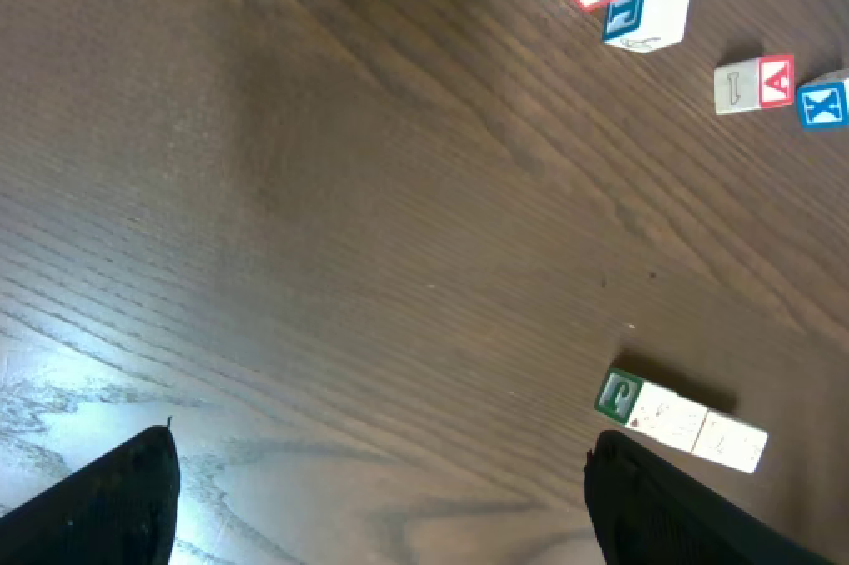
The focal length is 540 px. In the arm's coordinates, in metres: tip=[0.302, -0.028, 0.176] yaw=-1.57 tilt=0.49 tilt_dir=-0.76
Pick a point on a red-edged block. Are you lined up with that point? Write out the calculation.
Red-edged block: at (778, 64)
Spot straight below the gripper: (253, 294)
Offset right in the picture ≈ 0.303 m
Offset up in the picture ≈ 0.130 m
Picture right, in the arm's axes = (cos(yaw), sin(yaw)) = (cos(-1.57), sin(-1.57)) = (0.001, -1.000)
Picture up, in the arm's axes = (-sin(yaw), cos(yaw)) = (1.000, 0.001)
Move = offset right × picture right + offset up × picture up = 0.303 × (0.001, -1.000) + 0.130 × (1.000, 0.001) = (0.130, -0.303) m
Goal = tip + move = (0.302, -0.028) + (0.130, -0.303) = (0.432, -0.331) m
Distance to move = √(0.130² + (-0.303)²) = 0.330 m
Lined up (within 0.02 m)? 0.330 ≥ 0.02, so no
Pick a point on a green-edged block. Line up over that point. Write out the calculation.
Green-edged block: at (616, 400)
Spot straight below the gripper: (253, 294)
Offset right in the picture ≈ 0.214 m
Offset up in the picture ≈ -0.074 m
Picture right, in the arm's axes = (cos(yaw), sin(yaw)) = (cos(-1.57), sin(-1.57)) = (0.001, -1.000)
Picture up, in the arm's axes = (-sin(yaw), cos(yaw)) = (1.000, 0.001)
Move = offset right × picture right + offset up × picture up = 0.214 × (0.001, -1.000) + (-0.074) × (1.000, 0.001) = (-0.074, -0.214) m
Goal = tip + move = (0.302, -0.028) + (-0.074, -0.214) = (0.228, -0.242) m
Distance to move = √((-0.074)² + (-0.214)²) = 0.226 m
Lined up before moving (within 0.02 m)? 0.226 ≥ 0.02, so no
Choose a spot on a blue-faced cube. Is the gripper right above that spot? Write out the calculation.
Blue-faced cube: at (838, 99)
Spot straight below the gripper: (253, 294)
Offset right in the picture ≈ 0.365 m
Offset up in the picture ≈ 0.115 m
Picture right, in the arm's axes = (cos(yaw), sin(yaw)) = (cos(-1.57), sin(-1.57)) = (0.001, -1.000)
Picture up, in the arm's axes = (-sin(yaw), cos(yaw)) = (1.000, 0.001)
Move = offset right × picture right + offset up × picture up = 0.365 × (0.001, -1.000) + 0.115 × (1.000, 0.001) = (0.115, -0.365) m
Goal = tip + move = (0.302, -0.028) + (0.115, -0.365) = (0.417, -0.393) m
Distance to move = √(0.115² + (-0.365)²) = 0.383 m
Lined up (within 0.02 m)? 0.383 ≥ 0.02, so no
